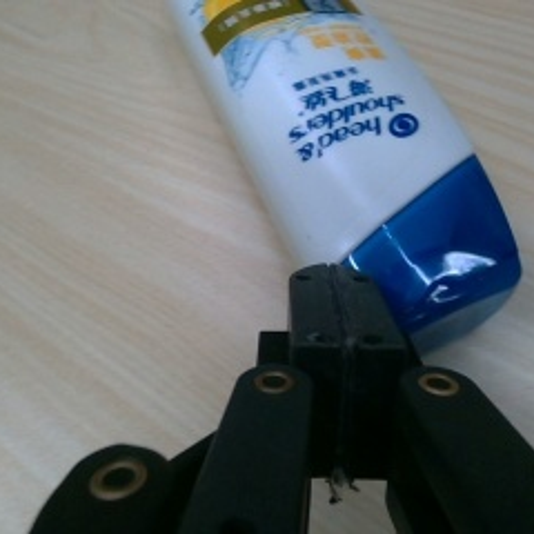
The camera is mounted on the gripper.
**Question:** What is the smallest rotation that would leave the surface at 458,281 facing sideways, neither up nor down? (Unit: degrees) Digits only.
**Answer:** 63

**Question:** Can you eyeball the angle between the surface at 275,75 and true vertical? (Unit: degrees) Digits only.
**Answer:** 66

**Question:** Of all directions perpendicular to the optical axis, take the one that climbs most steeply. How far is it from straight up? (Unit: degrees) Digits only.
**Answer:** 62

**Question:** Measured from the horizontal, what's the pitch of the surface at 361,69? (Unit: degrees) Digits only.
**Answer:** 6

